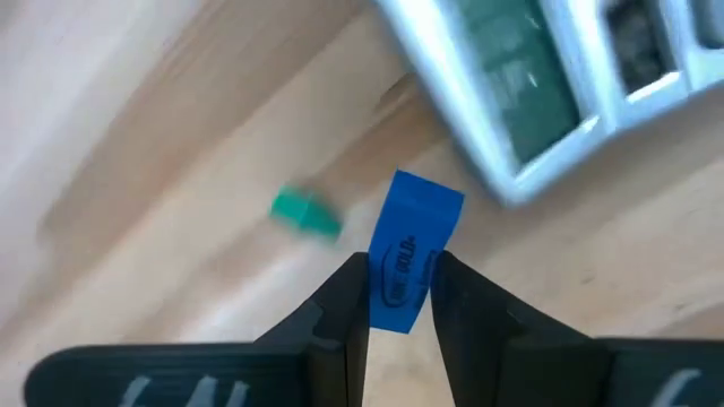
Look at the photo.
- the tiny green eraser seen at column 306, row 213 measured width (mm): 14
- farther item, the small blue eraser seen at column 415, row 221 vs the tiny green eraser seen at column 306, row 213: tiny green eraser
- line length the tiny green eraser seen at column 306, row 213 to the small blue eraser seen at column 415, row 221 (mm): 44
